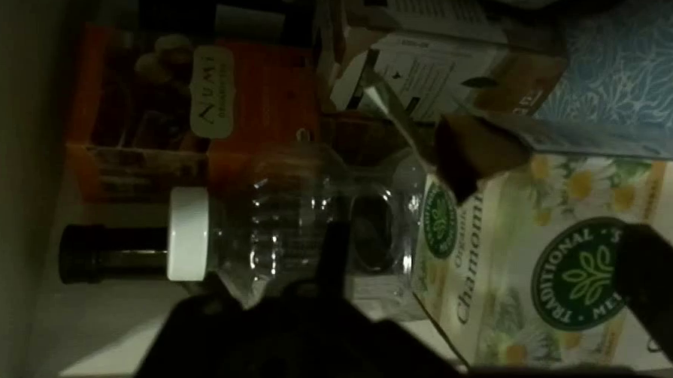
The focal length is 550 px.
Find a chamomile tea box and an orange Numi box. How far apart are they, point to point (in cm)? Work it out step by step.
Chamomile tea box: at (562, 274), depth ≈ 17.1 cm
Orange Numi box: at (262, 101), depth ≈ 31.9 cm
Difference in the image plane ≈ 14.6 cm
Depth difference = 31.9 - 17.1 = 14.8 cm
Distance = sqrt(difference in the image plane^2 + depth difference^2) = sqrt(14.6^2 + 14.8^2) = 20.8 cm
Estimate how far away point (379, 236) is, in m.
0.251
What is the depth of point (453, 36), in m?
0.289
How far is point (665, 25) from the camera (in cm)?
25.0
